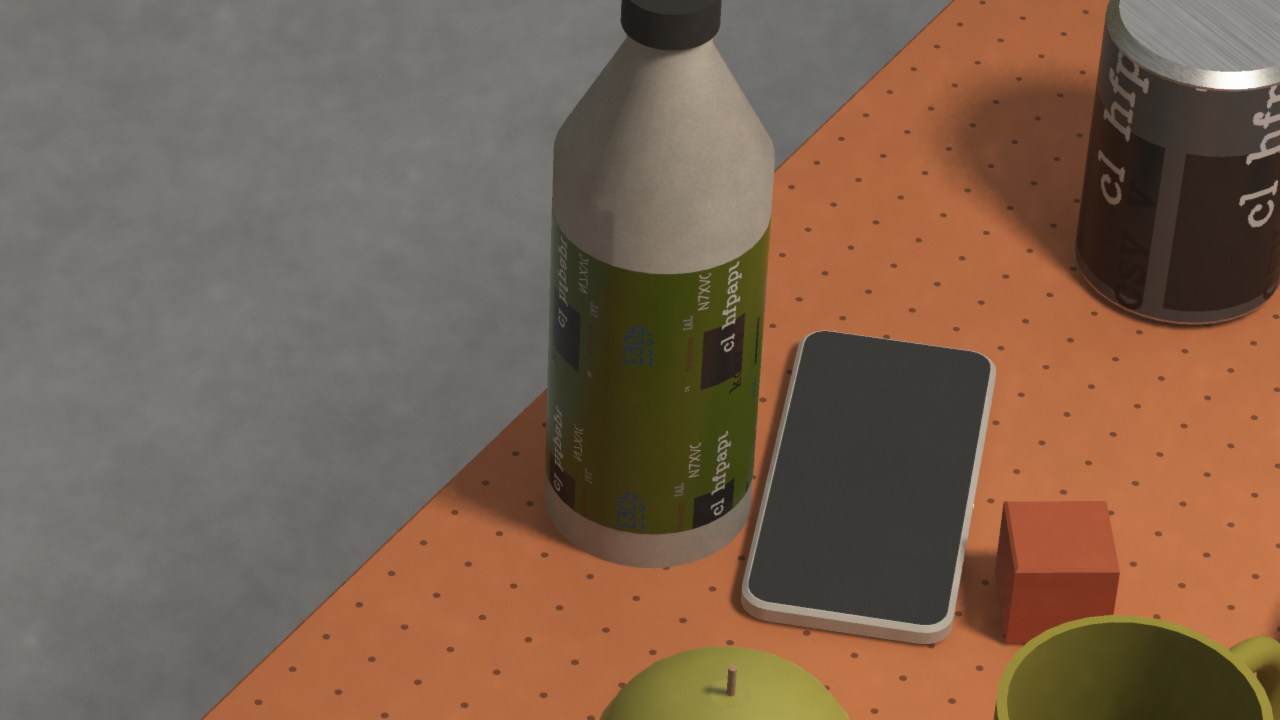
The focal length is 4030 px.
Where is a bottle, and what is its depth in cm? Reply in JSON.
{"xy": [657, 297], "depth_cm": 123.4}
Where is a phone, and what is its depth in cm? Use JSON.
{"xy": [871, 488], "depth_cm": 132.8}
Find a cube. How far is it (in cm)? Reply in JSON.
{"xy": [1054, 565], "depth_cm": 126.6}
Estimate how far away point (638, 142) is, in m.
1.211
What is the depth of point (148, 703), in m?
2.383
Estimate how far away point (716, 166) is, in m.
1.215
